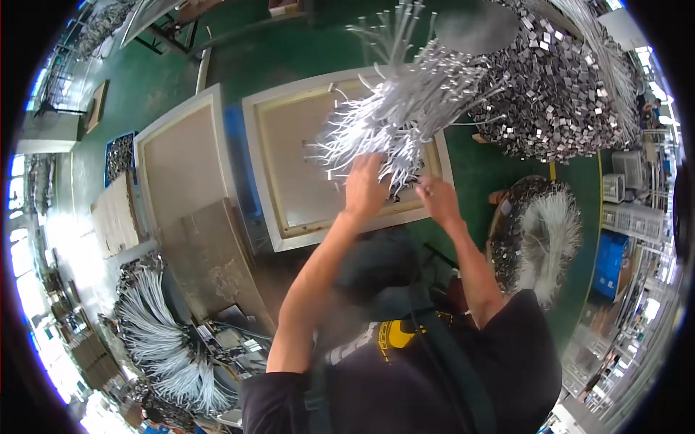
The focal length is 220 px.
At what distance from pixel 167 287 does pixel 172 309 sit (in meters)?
0.114

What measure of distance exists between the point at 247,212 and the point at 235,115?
34.6cm

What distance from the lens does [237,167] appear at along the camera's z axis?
2.245ft

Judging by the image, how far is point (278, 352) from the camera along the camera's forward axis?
0.279m

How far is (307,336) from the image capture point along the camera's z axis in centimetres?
29.4

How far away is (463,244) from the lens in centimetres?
41.1

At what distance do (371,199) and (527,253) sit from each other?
1.449m

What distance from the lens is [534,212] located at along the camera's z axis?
47.06 inches

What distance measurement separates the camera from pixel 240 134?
653 mm

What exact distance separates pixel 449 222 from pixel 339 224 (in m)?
0.221

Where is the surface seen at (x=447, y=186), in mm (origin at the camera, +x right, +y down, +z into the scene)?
(198, -59, 436)

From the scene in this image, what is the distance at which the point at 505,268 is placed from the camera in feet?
3.953

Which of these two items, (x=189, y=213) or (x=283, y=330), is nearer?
(x=283, y=330)

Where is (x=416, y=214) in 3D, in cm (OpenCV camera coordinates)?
(21.8, 0.1, 74.6)

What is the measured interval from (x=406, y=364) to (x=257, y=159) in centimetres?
69.6

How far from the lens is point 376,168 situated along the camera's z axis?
405mm

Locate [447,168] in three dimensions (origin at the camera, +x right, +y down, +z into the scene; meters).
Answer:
(0.317, -0.153, 0.690)

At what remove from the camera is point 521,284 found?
122.3cm

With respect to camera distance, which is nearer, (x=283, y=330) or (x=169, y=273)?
(x=283, y=330)

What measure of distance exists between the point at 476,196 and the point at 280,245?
4.497 feet
